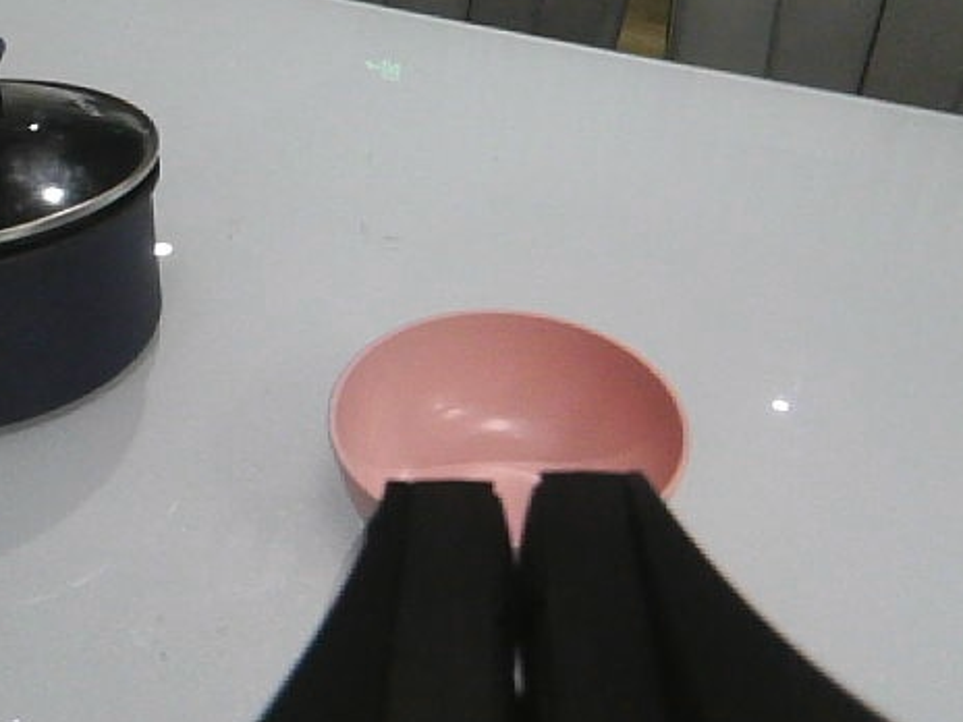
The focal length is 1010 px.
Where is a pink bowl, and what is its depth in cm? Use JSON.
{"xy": [490, 397], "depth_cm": 45.3}
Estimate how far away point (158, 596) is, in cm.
37.3
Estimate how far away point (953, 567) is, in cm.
41.4
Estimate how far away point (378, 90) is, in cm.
79.4
